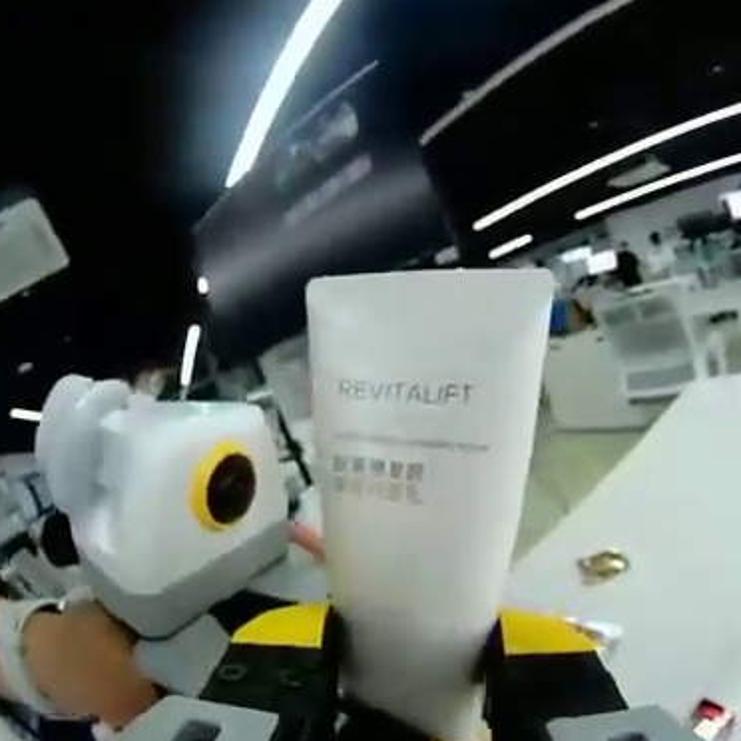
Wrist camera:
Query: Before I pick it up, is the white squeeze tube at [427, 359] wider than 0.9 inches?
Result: Yes
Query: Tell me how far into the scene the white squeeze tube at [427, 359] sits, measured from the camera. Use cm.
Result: 7.4 centimetres
